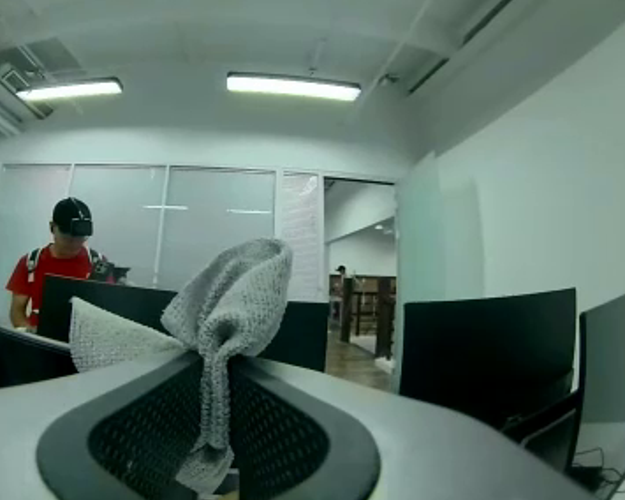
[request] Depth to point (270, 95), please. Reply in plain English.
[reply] The depth at point (270, 95) is 2.84 m.
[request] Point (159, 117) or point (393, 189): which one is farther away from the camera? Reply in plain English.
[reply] Between point (159, 117) and point (393, 189), the greater distance from the camera belongs to point (393, 189).
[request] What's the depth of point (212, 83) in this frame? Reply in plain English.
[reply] The range from the camera to point (212, 83) is 2.63 m.
